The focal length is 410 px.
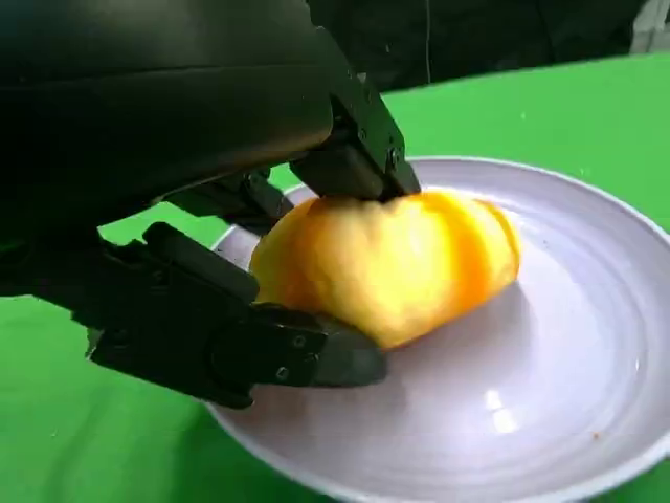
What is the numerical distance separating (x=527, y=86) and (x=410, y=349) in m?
0.359

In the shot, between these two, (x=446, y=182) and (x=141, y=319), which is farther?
(x=446, y=182)

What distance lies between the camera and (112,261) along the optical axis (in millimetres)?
76

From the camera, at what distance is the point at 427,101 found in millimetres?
410

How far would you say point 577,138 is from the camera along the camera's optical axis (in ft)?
0.986

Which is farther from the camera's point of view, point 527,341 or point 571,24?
point 571,24

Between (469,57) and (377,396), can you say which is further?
(469,57)

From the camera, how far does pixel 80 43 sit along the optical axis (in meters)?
0.053

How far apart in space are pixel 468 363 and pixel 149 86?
0.138 m

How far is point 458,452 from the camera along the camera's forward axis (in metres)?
0.128

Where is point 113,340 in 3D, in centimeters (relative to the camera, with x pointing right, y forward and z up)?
(-4.4, 7.9, -1.7)

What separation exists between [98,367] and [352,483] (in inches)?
5.16

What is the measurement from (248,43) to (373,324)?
7.7cm

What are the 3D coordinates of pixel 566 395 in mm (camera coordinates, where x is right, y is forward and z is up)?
(76, 138, -48)

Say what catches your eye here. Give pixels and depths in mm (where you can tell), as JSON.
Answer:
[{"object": "plate", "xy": [565, 398], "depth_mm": 137}, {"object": "bread", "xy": [403, 263]}]

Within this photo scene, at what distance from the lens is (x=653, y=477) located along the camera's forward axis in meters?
0.117

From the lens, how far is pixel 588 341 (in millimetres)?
154

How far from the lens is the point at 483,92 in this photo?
409 millimetres
